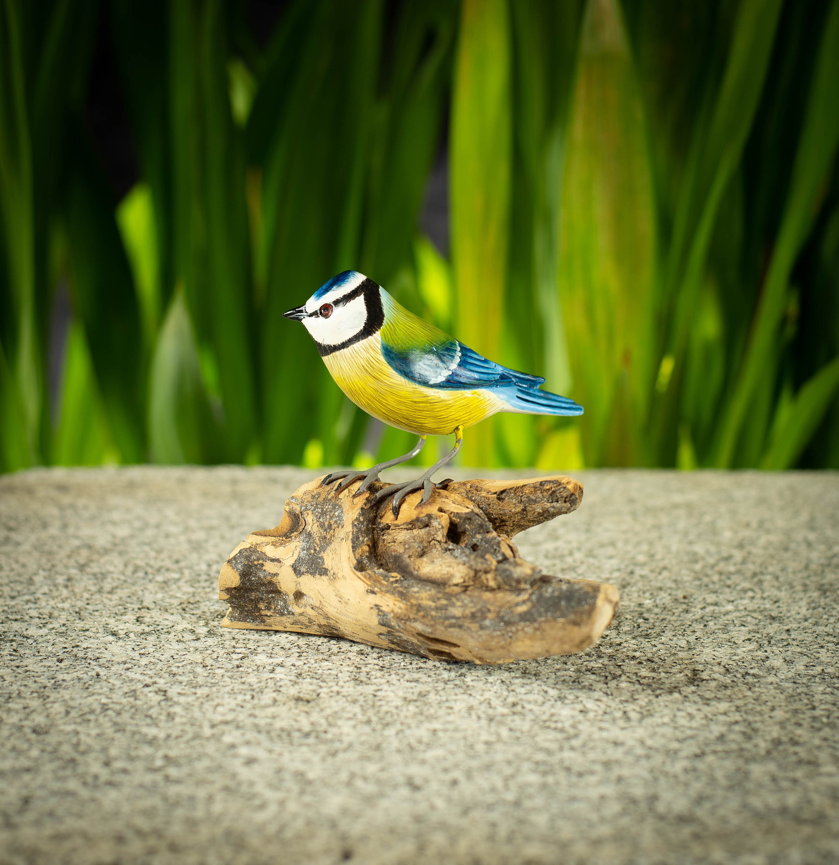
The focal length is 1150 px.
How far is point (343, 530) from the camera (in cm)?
39.1
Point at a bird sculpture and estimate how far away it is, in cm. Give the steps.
Location: (411, 374)
Endpoints: (297, 307), (579, 413)
Size in pixels = √((579 - 297)² + (413 - 307)²) = 301 px
True size ≈ 10.2 cm
Distance from the camera = focal length · true size / size in pixels = 1150 · 10.2 / 301 = 39.0 cm
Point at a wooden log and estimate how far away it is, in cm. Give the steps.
Location: (419, 573)
Endpoints: (226, 562), (613, 586)
Size in pixels = √((613 - 226)² + (586 - 562)²) = 388 px
True size ≈ 12.9 cm
Distance from the camera = focal length · true size / size in pixels = 1150 · 12.9 / 388 = 38.2 cm
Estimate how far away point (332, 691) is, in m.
0.363
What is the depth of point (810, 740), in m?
0.339
